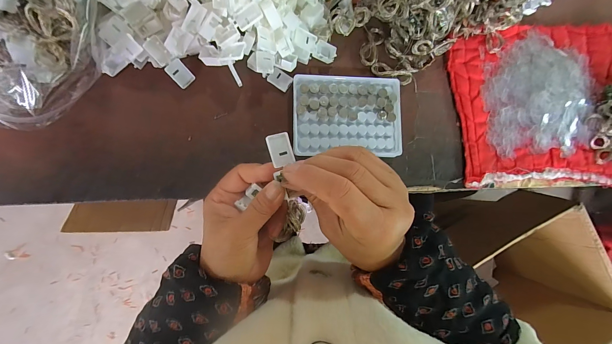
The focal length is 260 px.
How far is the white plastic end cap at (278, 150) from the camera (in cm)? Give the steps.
Edge pixels: (275, 134), (284, 166)
Actual size: about 2.8 cm
Size in the image = sqrt((284 - 275)^2 + (166 - 134)^2) = 33 px
Depth = focal length * actual size / size in the image = 260 * 2.8 / 33 = 22.1 cm
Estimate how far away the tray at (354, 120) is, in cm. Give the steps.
Edge pixels: (293, 115), (400, 115)
Actual size: about 13.1 cm
Size in the image = 400 - 293 = 107 px
Depth = focal length * actual size / size in the image = 260 * 13.1 / 107 = 31.8 cm
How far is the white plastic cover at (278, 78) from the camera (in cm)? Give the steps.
Edge pixels: (268, 75), (288, 88)
Actual size: about 2.9 cm
Size in the image = sqrt((288 - 268)^2 + (88 - 75)^2) = 24 px
Depth = focal length * actual size / size in the image = 260 * 2.9 / 24 = 31.4 cm
